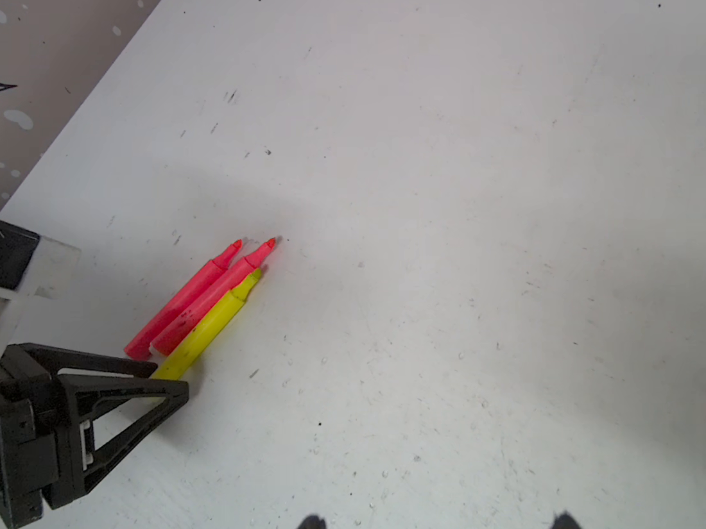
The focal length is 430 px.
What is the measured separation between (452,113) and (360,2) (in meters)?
0.19

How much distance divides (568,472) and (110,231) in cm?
45.5

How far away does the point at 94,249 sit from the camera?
47.7cm

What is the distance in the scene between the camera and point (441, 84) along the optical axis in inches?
14.18

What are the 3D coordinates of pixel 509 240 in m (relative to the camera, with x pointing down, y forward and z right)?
(-0.015, 0.276, 0.105)

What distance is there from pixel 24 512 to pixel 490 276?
282 millimetres

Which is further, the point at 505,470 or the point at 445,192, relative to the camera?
the point at 445,192

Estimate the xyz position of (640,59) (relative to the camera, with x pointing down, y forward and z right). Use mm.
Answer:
(-138, 284, 206)

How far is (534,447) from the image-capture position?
220 mm

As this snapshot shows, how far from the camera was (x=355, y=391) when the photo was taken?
285mm

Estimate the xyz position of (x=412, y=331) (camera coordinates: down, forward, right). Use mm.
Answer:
(42, 283, 41)

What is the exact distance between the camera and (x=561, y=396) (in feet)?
0.73

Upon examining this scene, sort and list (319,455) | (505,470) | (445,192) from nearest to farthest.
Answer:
(505,470) < (319,455) < (445,192)

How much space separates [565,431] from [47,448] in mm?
281

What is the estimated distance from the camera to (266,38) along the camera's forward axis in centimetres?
49.9

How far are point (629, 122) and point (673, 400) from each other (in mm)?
175

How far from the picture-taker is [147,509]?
32.4cm

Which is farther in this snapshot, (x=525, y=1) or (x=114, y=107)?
(x=114, y=107)

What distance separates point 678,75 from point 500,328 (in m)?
0.21

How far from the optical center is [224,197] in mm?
423

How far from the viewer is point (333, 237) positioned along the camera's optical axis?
1.137ft

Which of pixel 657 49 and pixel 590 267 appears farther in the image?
pixel 657 49

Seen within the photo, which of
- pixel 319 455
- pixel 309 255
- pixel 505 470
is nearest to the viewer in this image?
pixel 505 470
